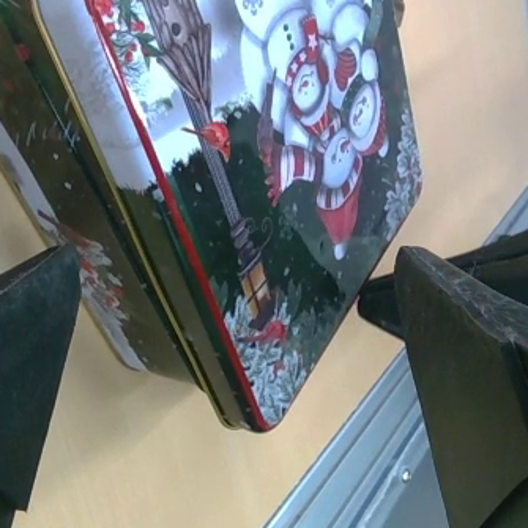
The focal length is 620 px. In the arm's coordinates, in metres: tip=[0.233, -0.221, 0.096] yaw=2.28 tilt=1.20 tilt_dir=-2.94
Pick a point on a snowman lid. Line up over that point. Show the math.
Snowman lid: pixel (147, 33)
Going straight down, the gripper lands at: (161, 256)
Gap right in the image ~ -0.014 m
Gap up in the image ~ 0.056 m
Image right, in the arm's axes = (cos(yaw), sin(yaw)) = (cos(2.28), sin(2.28)) = (-0.651, 0.759)
Image up, in the arm's axes = (-sin(yaw), cos(yaw)) = (-0.759, -0.651)
Move = gap right * image right + gap up * image up = -0.014 * (-0.651, 0.759) + 0.056 * (-0.759, -0.651) = (-0.033, -0.047) m
Goal = tip + move = (0.233, -0.221) + (-0.033, -0.047) = (0.200, -0.268) m
Distance to move = sqrt((-0.033)**2 + (-0.047)**2) = 0.057 m
Lined up before moving (within 0.02 m)? 0.057 >= 0.02, so no
